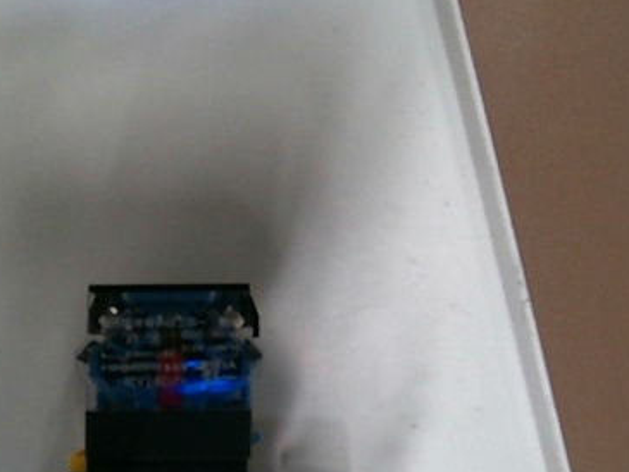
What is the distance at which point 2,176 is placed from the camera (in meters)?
0.160

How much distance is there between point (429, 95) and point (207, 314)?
0.083 m

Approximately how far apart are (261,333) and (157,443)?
0.149 feet

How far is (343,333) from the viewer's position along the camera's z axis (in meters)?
0.168

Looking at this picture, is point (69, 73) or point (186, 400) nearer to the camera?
point (186, 400)

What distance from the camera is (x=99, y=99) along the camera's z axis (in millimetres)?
166

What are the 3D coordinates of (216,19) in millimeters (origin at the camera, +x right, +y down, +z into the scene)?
(-25, -55, 172)

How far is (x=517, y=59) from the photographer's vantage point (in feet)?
0.610

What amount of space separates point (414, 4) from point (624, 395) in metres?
0.115

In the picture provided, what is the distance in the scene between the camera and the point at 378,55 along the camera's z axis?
17.7cm

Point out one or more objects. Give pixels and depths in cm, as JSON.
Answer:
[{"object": "button", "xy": [168, 390], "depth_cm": 13.1}]

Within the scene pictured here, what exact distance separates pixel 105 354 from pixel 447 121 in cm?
10.3

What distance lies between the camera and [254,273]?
0.167 m

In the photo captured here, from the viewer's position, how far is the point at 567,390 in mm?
179

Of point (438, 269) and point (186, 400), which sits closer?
point (186, 400)

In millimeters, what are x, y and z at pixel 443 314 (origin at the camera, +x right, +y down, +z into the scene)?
(32, 20, 173)

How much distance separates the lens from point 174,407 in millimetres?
129
